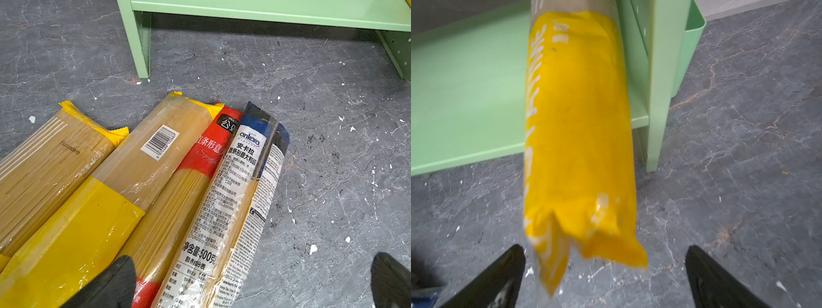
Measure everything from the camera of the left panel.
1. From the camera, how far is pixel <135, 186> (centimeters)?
Somewhere near 27.4 cm.
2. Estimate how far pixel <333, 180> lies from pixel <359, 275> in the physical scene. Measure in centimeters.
Best guess: 11.4 cm.
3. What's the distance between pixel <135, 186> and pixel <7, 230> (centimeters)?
Roughly 11.3 cm in a straight line.
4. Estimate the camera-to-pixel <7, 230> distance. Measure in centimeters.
27.2 cm from the camera.
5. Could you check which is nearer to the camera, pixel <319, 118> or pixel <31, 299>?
Pixel <31, 299> is closer to the camera.
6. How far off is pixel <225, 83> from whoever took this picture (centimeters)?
Estimated at 38.4 cm.
